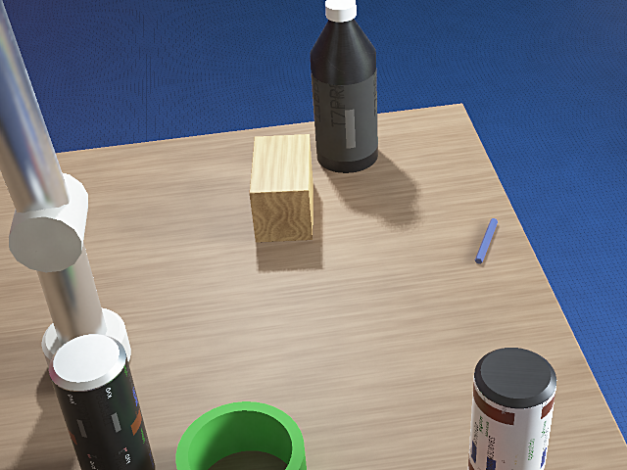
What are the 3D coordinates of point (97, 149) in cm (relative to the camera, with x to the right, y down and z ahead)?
(-24.6, -9.8, 111.5)

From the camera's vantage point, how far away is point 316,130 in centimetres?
104.0

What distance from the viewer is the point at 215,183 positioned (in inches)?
41.31

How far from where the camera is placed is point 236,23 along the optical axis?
2.693 metres

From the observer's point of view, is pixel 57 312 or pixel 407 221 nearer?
pixel 57 312

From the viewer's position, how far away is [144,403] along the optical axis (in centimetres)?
81.3

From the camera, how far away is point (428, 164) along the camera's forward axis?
41.49 inches

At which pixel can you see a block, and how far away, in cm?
(281, 188), 93.1 cm

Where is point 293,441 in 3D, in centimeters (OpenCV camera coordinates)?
(-1.5, 15.0, 71.3)

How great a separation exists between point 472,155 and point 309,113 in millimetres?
1283

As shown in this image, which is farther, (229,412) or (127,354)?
(127,354)

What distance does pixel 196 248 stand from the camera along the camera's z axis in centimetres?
96.7

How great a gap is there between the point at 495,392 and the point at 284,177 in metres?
0.383

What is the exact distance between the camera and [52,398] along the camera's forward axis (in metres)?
0.824

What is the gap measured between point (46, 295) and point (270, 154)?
0.944 feet

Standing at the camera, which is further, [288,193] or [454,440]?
[288,193]

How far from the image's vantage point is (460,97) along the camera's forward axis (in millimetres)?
2329

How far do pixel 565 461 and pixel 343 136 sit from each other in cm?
42.2
